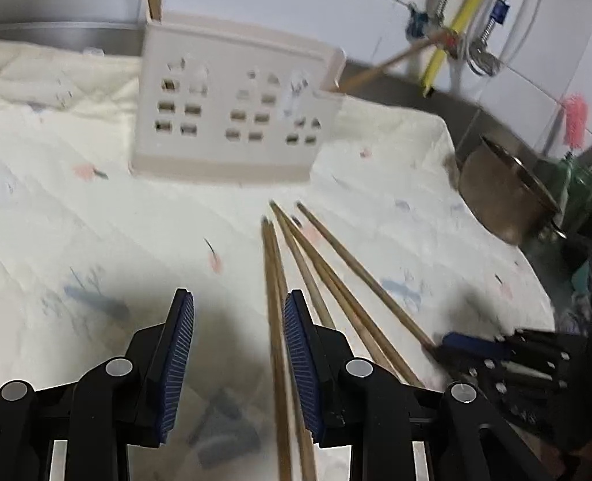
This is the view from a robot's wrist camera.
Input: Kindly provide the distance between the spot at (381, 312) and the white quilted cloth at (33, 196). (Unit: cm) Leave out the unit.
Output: 30.5
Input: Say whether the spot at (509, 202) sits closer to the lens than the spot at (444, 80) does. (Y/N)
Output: Y
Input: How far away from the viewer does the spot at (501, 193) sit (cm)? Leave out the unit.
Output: 44.5
